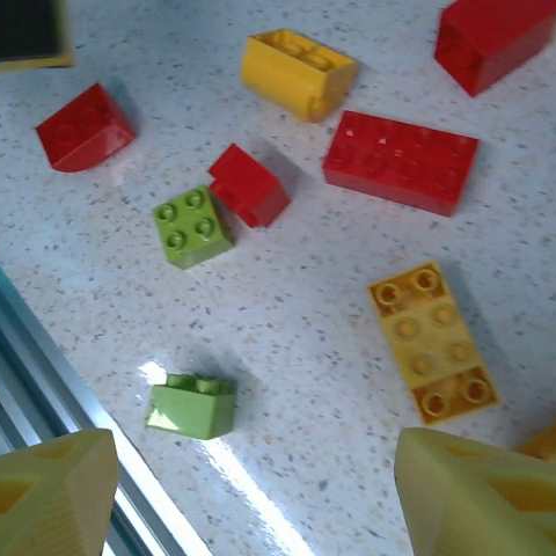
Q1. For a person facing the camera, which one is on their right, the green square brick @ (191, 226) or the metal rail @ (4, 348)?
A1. the metal rail

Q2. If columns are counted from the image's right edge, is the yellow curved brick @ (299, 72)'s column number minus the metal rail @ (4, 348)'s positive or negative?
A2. negative

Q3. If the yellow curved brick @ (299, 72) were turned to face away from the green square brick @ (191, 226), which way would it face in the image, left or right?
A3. right

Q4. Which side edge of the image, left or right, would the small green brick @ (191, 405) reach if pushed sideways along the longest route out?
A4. right

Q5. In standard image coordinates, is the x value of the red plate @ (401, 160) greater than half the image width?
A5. yes

